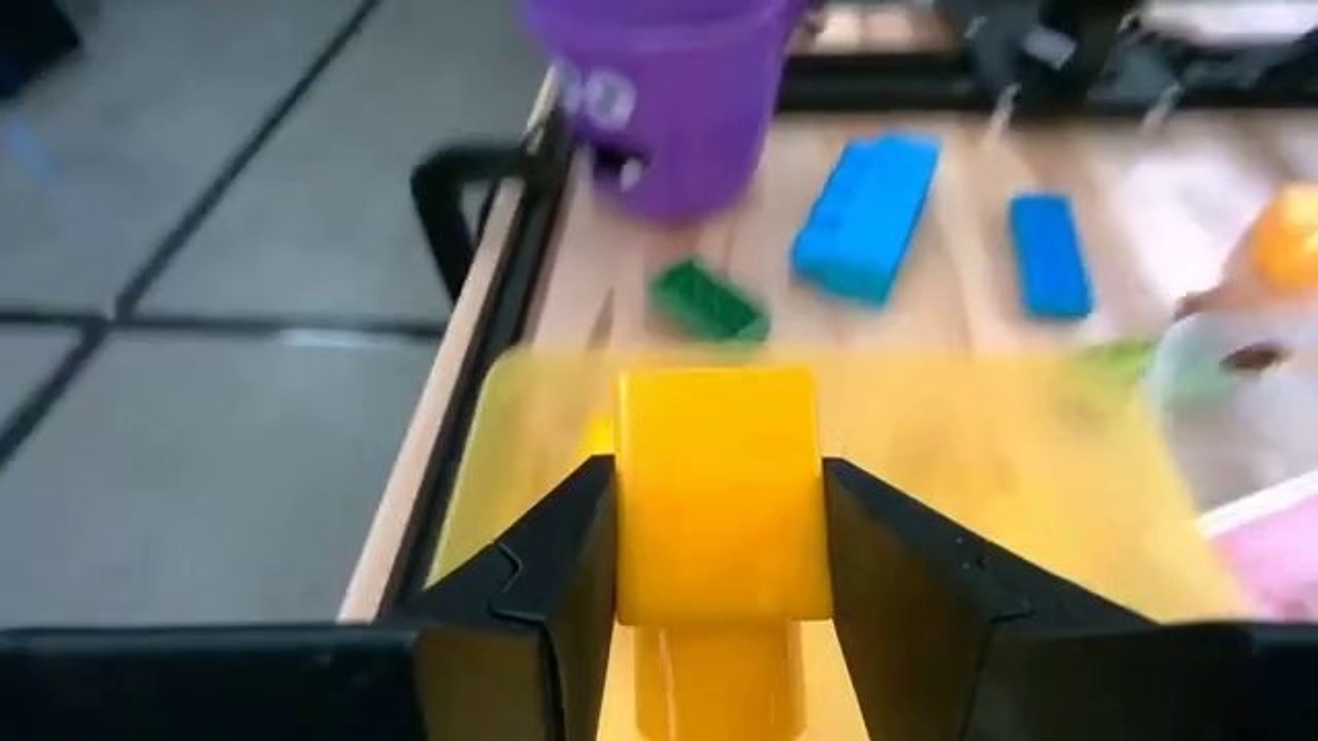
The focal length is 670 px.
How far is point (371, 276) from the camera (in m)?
1.63
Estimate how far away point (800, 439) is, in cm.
10.0
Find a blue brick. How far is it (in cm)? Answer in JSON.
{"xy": [853, 239], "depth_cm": 36.3}
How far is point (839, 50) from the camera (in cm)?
52.3
